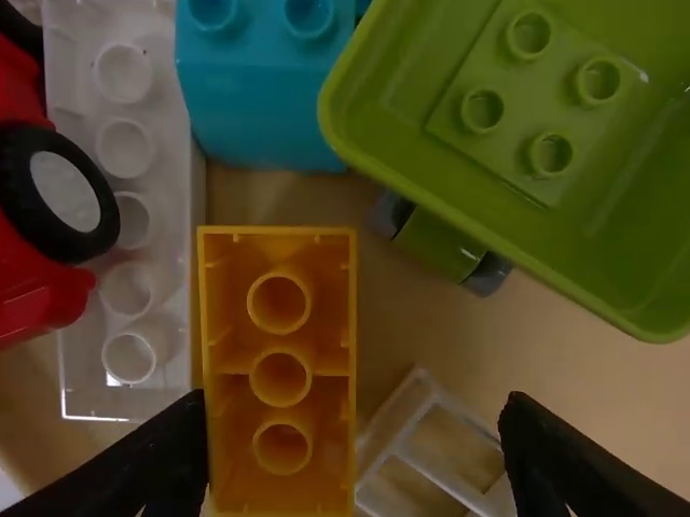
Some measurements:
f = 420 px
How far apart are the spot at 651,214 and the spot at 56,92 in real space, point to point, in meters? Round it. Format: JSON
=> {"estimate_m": 0.13}
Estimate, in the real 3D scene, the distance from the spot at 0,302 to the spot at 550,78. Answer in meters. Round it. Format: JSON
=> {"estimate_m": 0.12}
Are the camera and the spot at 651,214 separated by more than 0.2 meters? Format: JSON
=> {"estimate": false}
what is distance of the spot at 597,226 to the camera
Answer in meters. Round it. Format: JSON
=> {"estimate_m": 0.09}
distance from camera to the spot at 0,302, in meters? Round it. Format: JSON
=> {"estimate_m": 0.08}
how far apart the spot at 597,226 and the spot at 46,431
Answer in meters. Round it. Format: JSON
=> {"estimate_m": 0.15}
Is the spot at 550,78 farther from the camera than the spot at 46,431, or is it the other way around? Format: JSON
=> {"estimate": "spot at 46,431"}
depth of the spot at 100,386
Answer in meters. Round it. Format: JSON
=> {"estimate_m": 0.10}
